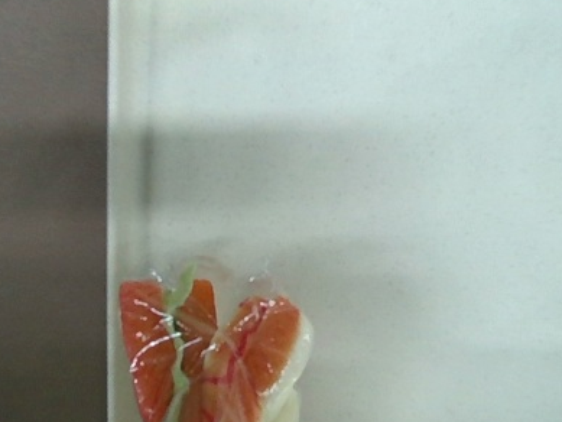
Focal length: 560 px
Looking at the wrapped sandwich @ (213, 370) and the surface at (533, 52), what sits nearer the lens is the wrapped sandwich @ (213, 370).
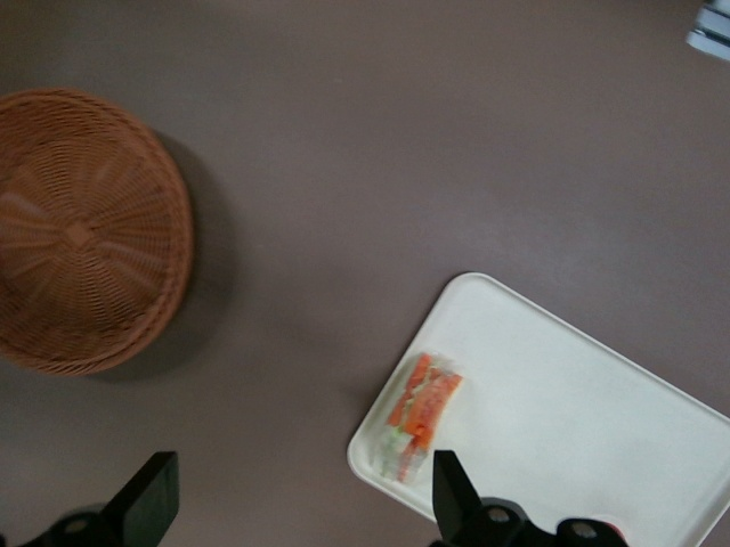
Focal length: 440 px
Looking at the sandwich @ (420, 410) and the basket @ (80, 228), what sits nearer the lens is the sandwich.
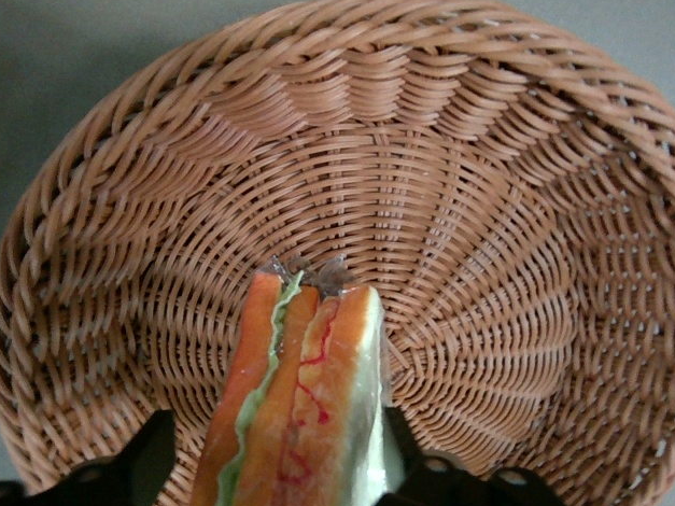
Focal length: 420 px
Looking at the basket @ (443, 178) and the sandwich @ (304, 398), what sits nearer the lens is the sandwich.
